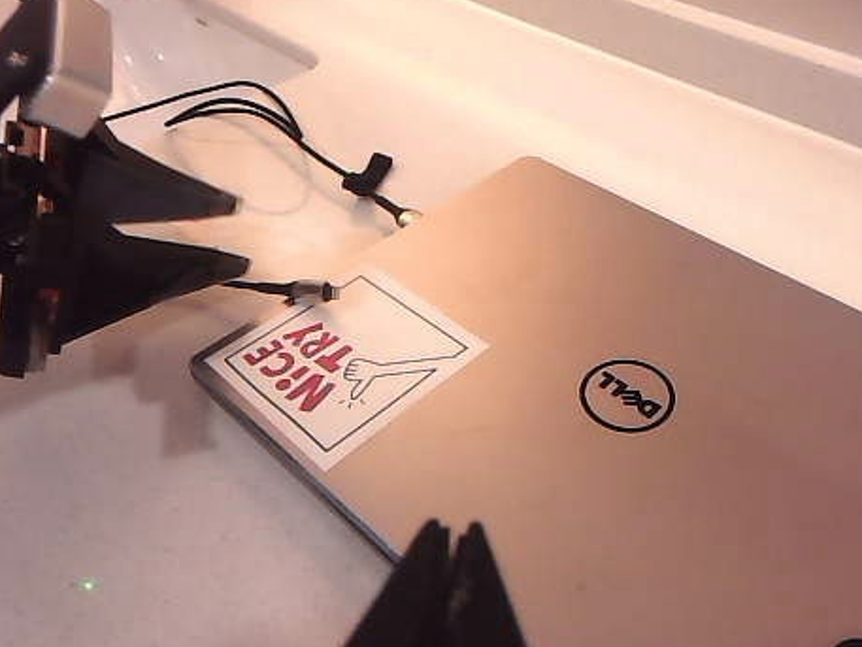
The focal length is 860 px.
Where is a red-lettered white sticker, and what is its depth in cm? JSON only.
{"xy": [334, 368], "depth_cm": 37.8}
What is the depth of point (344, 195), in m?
0.519
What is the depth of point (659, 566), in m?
0.301
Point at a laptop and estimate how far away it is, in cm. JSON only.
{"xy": [721, 474], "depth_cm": 33.1}
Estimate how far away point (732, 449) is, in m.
0.340
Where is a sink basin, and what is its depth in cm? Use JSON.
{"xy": [176, 40], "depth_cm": 70.0}
